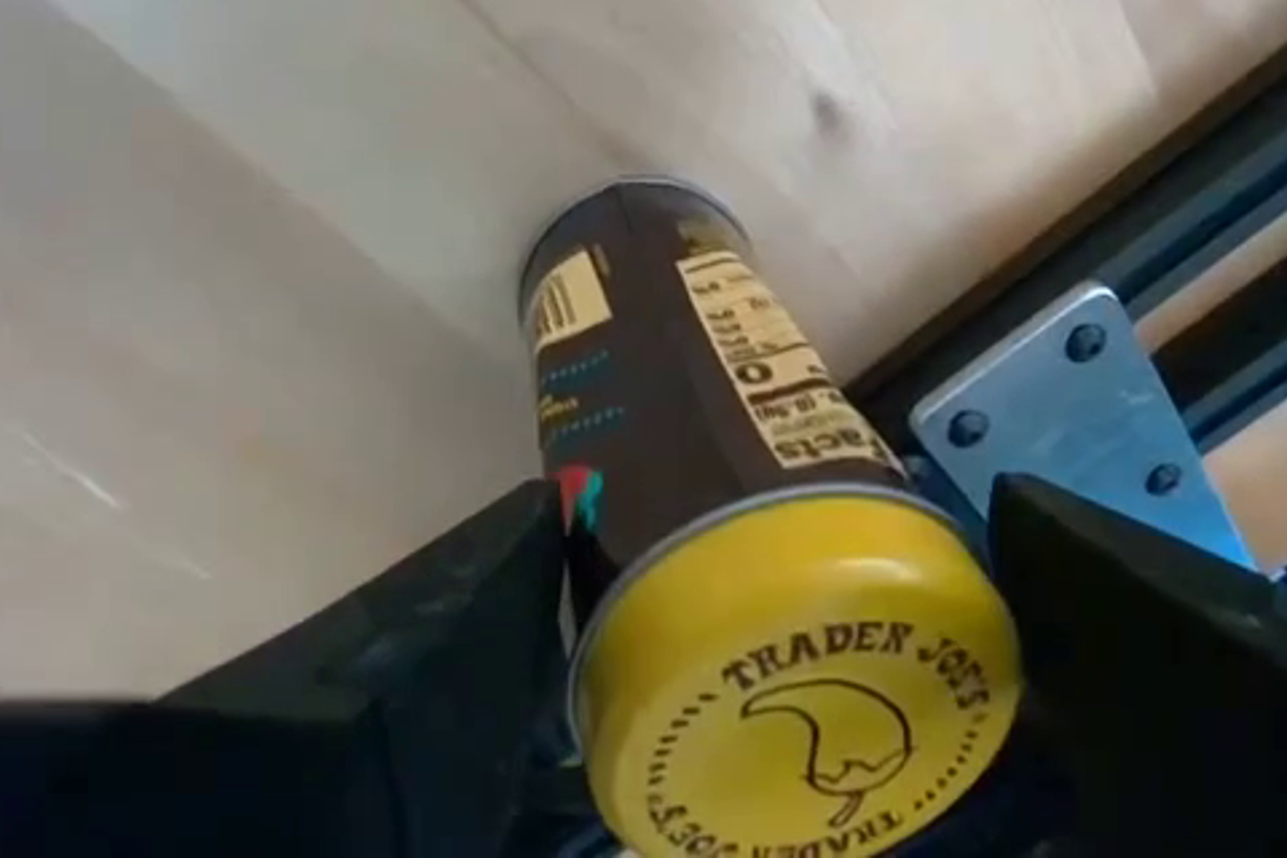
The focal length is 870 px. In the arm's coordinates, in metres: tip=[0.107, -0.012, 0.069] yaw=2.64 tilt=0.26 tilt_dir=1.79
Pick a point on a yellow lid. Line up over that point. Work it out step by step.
Yellow lid: pixel (800, 685)
Going straight down, the gripper lands at: (662, 258)
Gap right in the image ≈ -0.004 m
Gap up in the image ≈ 0.003 m
Image right, in the arm's axes = (cos(yaw), sin(yaw)) = (cos(2.64), sin(2.64)) = (-0.877, 0.481)
Image up, in the arm's axes = (-sin(yaw), cos(yaw)) = (-0.481, -0.877)
Move = gap right × image right + gap up × image up = -0.004 × (-0.877, 0.481) + 0.003 × (-0.481, -0.877) = (0.002, -0.005) m
Goal = tip + move = (0.107, -0.012) + (0.002, -0.005) = (0.109, -0.017) m
Length of the move = √(0.002² + (-0.005)²) = 0.005 m
Lined up before moving (within 0.02 m)? 0.005 < 0.02, so yes
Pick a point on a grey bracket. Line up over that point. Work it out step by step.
Grey bracket: pixel (1055, 411)
Going straight down, the gripper lands at: (662, 258)
Gap right in the image ≈ 0.085 m
Gap up in the image ≈ -0.035 m
Image right, in the arm's axes = (cos(yaw), sin(yaw)) = (cos(2.64), sin(2.64)) = (-0.877, 0.481)
Image up, in the arm's axes = (-sin(yaw), cos(yaw)) = (-0.481, -0.877)
Move = gap right × image right + gap up × image up = 0.085 × (-0.877, 0.481) + (-0.035) × (-0.481, -0.877) = (-0.058, 0.072) m
Goal = tip + move = (0.107, -0.012) + (-0.058, 0.072) = (0.049, 0.060) m
Length of the move = √((-0.058)² + 0.072²) = 0.092 m
Lined up before moving (within 0.02 m)? 0.092 ≥ 0.02, so no
